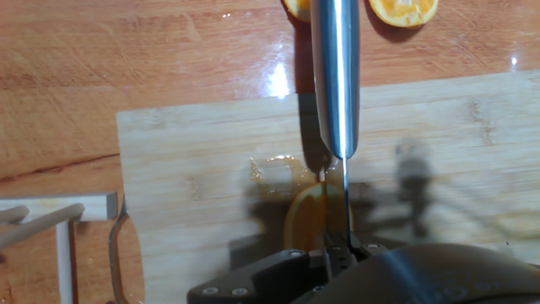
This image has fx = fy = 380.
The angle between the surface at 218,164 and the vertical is 89°.
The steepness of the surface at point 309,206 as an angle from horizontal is 27°.
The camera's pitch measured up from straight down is 1°.
